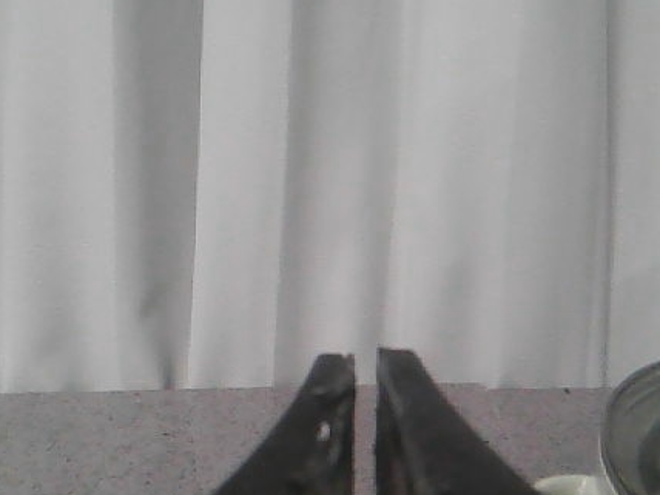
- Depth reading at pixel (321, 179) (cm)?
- 66.3 cm
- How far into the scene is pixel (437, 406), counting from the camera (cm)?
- 9.4 cm
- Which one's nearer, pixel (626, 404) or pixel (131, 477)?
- pixel (626, 404)
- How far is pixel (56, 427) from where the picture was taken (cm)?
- 63.2 cm
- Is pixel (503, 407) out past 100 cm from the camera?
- no
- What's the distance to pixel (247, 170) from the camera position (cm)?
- 64.4 cm
